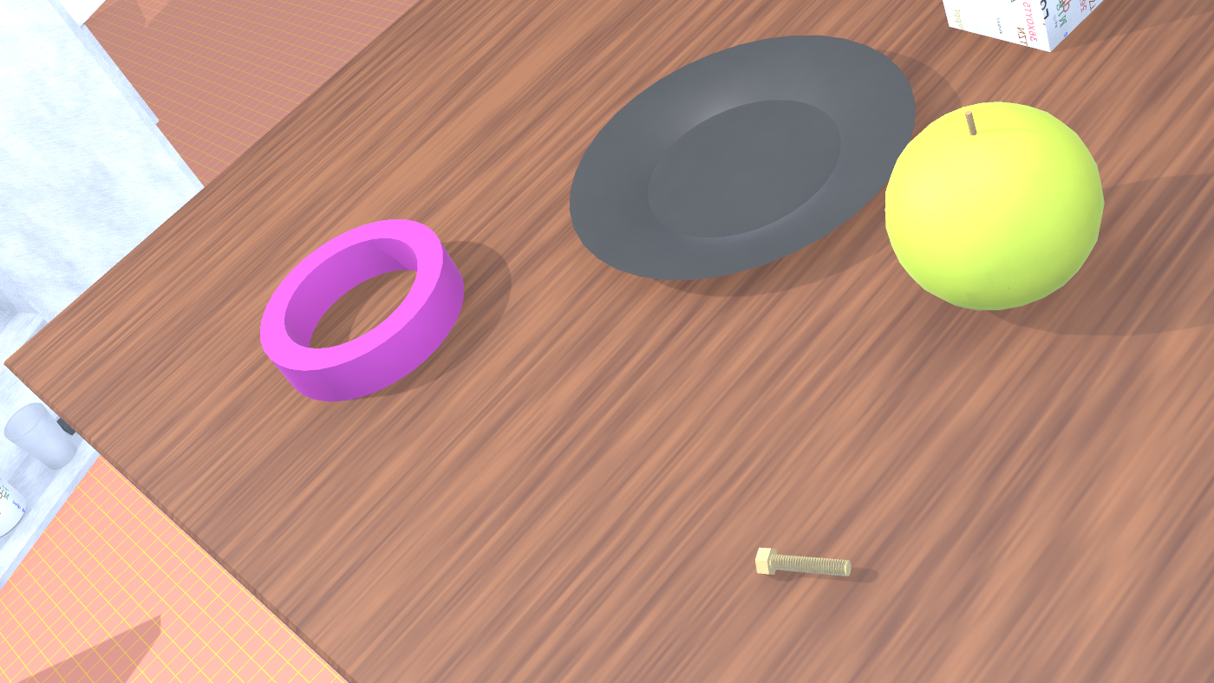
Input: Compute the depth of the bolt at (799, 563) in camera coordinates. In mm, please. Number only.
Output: 481
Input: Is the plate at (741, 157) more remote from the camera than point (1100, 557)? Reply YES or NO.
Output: YES.
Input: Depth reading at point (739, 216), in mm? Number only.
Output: 628
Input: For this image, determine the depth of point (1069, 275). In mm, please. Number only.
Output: 502
